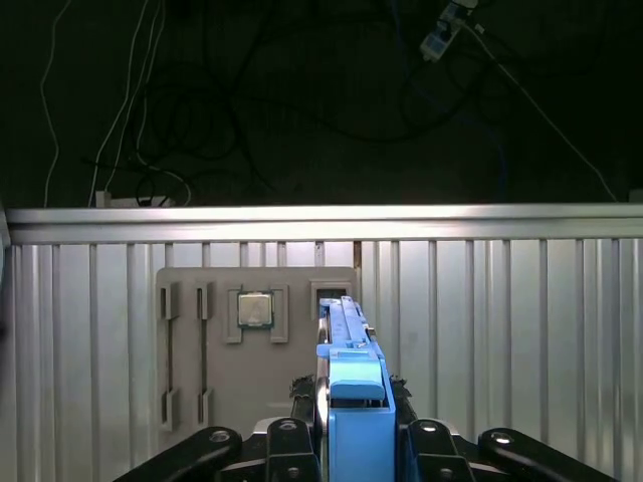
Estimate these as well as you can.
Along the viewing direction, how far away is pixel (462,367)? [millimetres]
approximately 421 millimeters
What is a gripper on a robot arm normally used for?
Grasping and moving objects
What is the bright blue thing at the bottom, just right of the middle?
Part of the gripper
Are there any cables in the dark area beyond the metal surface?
Yes, several cables are lying there.
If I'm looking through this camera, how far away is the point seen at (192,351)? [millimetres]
approximately 408 millimeters
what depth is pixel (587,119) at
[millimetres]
approximately 1255 millimeters
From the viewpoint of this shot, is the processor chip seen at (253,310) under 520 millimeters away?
yes
